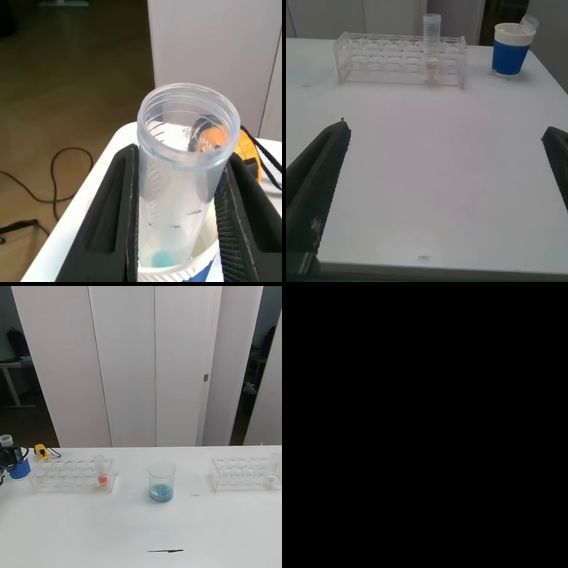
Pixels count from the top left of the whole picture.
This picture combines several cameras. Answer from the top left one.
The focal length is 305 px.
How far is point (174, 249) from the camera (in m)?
0.13
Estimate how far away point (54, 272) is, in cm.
23.5
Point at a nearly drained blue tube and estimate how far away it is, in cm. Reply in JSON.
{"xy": [180, 161], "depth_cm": 9.5}
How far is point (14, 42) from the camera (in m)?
2.40
